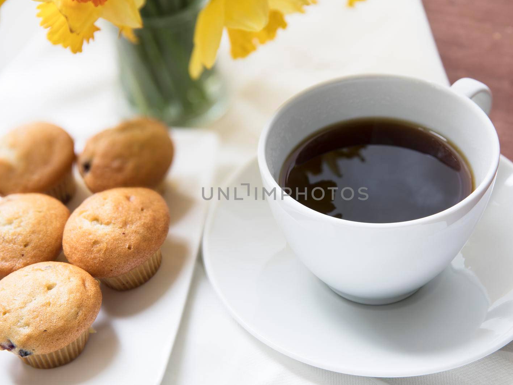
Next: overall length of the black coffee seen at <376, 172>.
Estimated 8.6 cm.

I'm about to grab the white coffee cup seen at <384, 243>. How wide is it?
Approximately 9.5 cm.

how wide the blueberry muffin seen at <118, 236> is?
Maybe 5.0 cm.

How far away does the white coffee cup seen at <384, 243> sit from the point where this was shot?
About 32.1 cm.

